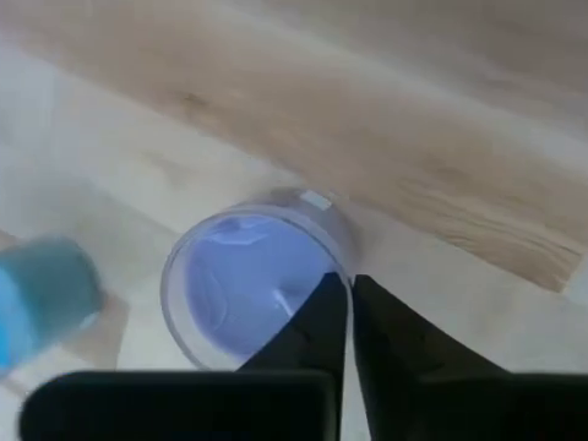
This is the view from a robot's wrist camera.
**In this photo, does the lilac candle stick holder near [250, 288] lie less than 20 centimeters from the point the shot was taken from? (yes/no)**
yes

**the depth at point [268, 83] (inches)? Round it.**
5 inches

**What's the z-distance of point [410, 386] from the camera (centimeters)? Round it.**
6 centimeters

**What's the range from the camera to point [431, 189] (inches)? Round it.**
5 inches

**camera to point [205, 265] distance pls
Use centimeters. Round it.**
13 centimeters

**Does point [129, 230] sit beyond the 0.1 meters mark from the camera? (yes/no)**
yes

